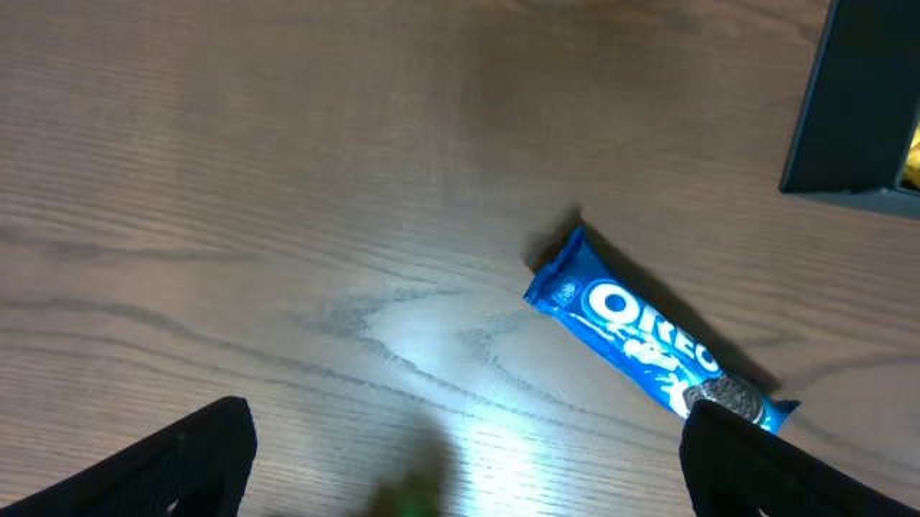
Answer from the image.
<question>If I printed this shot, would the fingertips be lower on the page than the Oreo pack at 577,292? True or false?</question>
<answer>true</answer>
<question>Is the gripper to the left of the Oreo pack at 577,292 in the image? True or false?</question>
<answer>true</answer>
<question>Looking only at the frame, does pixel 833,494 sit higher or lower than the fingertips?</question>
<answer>lower</answer>
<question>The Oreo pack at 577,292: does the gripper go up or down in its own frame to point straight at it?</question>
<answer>down</answer>
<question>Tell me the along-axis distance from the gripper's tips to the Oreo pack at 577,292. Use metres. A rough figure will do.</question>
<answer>0.16 metres</answer>
